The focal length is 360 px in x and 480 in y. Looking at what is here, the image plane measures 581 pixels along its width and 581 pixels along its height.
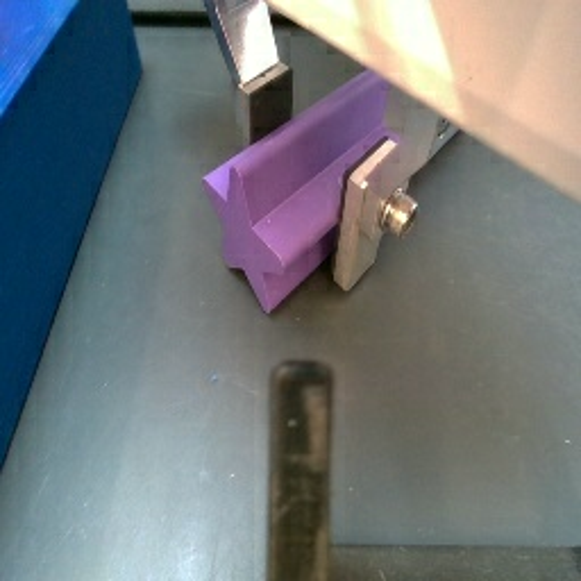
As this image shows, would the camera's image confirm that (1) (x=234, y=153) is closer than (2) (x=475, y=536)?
No

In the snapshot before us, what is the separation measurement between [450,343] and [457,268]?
30mm

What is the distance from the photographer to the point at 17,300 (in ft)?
0.370

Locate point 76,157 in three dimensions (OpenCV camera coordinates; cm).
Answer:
(-8.7, -4.2, 14.7)

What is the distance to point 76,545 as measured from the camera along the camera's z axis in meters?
0.097

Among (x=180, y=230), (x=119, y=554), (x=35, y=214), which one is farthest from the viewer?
(x=180, y=230)

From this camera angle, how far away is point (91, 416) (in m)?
0.115

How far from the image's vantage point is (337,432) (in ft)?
0.371

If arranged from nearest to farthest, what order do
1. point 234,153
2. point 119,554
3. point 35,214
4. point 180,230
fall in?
point 119,554 < point 35,214 < point 180,230 < point 234,153

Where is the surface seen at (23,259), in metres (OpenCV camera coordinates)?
(-0.086, -0.008, 0.116)

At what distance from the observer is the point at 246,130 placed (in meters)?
0.140

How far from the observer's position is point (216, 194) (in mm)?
132

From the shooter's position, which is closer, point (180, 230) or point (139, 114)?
point (180, 230)

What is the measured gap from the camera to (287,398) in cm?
11.8

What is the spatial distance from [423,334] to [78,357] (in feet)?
0.409

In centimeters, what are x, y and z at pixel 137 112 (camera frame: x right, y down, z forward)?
(-8.3, -7.7, 20.1)

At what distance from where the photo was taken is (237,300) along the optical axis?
138 mm

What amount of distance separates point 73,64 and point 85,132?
2.0 centimetres

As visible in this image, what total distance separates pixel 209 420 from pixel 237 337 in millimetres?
25

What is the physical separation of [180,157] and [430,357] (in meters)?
0.137

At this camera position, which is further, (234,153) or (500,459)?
(234,153)

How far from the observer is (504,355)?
0.417ft

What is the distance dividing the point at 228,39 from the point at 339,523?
125mm
